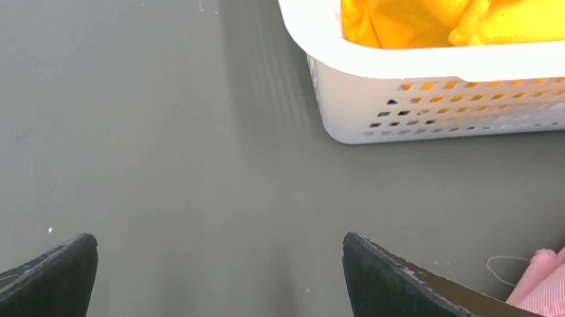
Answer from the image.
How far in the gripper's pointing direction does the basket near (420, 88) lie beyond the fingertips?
0.078m.
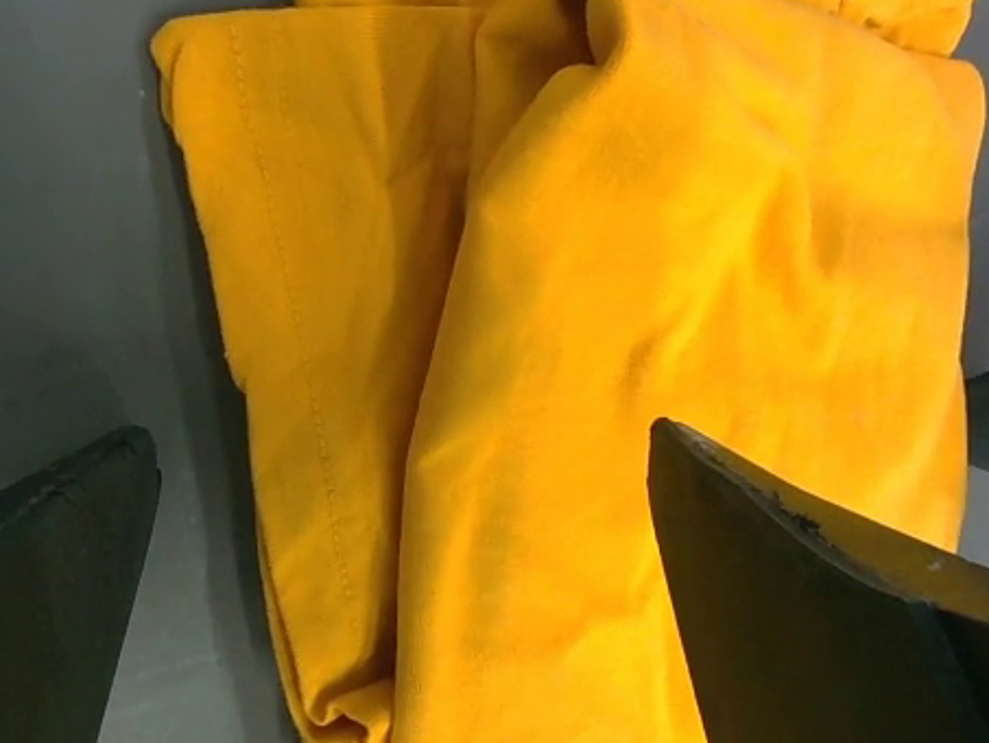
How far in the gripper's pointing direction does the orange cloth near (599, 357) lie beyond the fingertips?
0.021m.
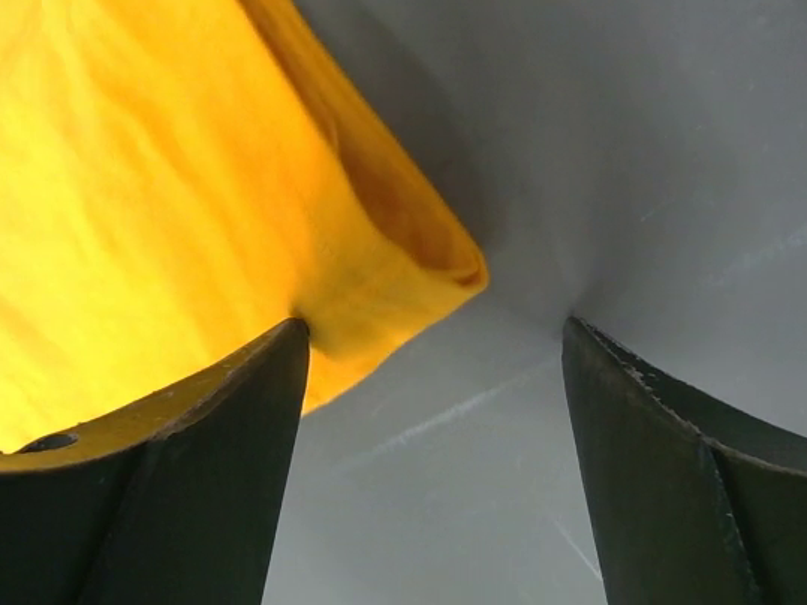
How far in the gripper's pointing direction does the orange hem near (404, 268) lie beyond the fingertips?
0.010m.
